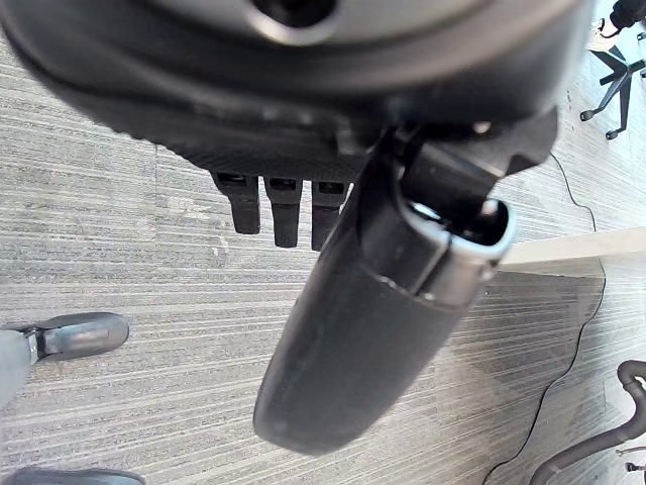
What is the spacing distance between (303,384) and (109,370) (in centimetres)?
65.8

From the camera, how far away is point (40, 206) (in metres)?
0.535

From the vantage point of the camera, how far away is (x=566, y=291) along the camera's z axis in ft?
4.373

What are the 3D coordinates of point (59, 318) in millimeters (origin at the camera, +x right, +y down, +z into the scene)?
(-467, 108, 516)

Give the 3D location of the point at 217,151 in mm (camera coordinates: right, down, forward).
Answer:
(-25, -22, 66)

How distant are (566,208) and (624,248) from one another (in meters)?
0.843

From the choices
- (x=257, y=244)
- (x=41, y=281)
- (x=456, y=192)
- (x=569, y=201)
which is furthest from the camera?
(x=569, y=201)

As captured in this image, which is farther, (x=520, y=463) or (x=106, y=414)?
(x=520, y=463)

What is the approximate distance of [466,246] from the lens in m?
0.052

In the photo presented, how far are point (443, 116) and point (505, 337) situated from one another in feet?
4.082

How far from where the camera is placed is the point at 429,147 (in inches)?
2.02

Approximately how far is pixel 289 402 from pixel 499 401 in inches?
47.94

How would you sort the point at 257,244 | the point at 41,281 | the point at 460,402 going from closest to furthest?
the point at 41,281, the point at 257,244, the point at 460,402

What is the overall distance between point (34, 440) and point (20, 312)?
21.1cm

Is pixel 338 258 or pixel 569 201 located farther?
pixel 569 201

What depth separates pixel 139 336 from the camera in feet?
1.913

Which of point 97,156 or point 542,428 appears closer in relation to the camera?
point 97,156

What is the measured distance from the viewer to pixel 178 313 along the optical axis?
2.028 ft

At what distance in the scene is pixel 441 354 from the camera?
942mm

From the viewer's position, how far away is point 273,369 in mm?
74

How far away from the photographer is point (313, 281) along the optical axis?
6.5 cm

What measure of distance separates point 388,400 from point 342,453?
818 millimetres

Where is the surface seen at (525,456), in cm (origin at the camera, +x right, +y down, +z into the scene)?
(66.9, 71.0, 107.6)
